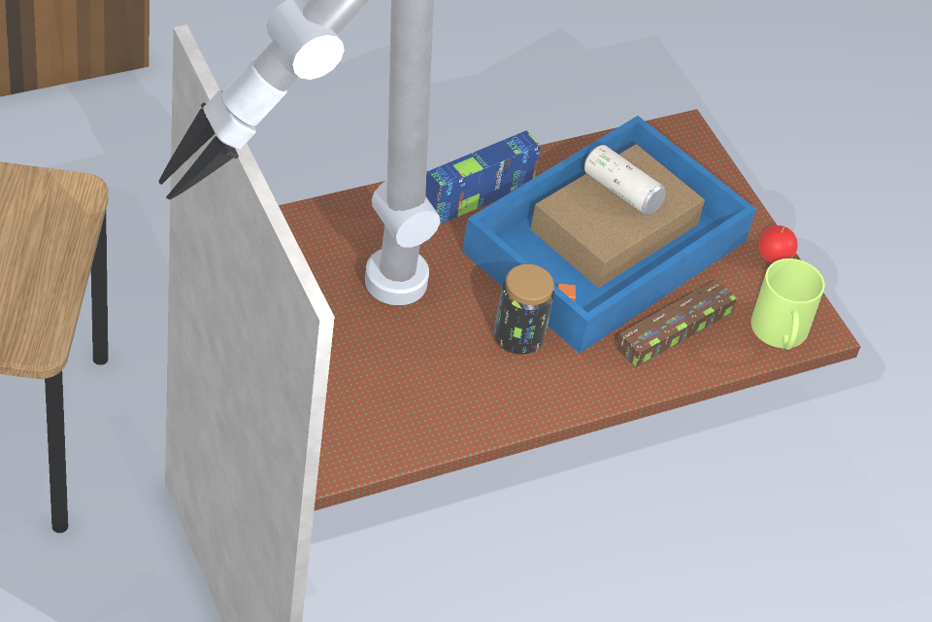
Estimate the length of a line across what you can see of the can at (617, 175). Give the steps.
Real size ≈ 14.2 cm
Opposite edges: (588, 154), (660, 205)
Size in the image = √((660 − 588)² + (205 − 154)²) = 88 px
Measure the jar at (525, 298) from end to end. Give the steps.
Real size ≈ 13.9 cm
Opposite edges: (514, 353), (533, 264)
Size in the image = √((533 − 514)² + (353 − 264)²) = 91 px
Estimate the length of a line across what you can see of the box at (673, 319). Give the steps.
Real size ≈ 5.4 cm
Opposite edges: (667, 307), (684, 338)
Size in the image = √((684 − 667)² + (338 − 307)²) = 35 px
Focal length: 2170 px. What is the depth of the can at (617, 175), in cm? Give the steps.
Distance = focal length × real size ÷ size in the image = 2170 × 14.2 ÷ 88 = 350.2 cm
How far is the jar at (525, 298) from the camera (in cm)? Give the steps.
Distance = focal length × real size ÷ size in the image = 2170 × 13.9 ÷ 91 = 331.5 cm
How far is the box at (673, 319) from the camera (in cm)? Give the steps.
Distance = focal length × real size ÷ size in the image = 2170 × 5.4 ÷ 35 = 334.8 cm
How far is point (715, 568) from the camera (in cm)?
385.6
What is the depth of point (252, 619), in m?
3.450
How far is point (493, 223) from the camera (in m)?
3.359
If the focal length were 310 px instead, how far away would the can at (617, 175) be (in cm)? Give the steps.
Distance = focal length × real size ÷ size in the image = 310 × 14.2 ÷ 88 = 50.0 cm
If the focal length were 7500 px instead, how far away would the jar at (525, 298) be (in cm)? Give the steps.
Distance = focal length × real size ÷ size in the image = 7500 × 13.9 ÷ 91 = 1145.6 cm
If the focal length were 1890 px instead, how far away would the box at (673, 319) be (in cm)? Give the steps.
Distance = focal length × real size ÷ size in the image = 1890 × 5.4 ÷ 35 = 291.6 cm
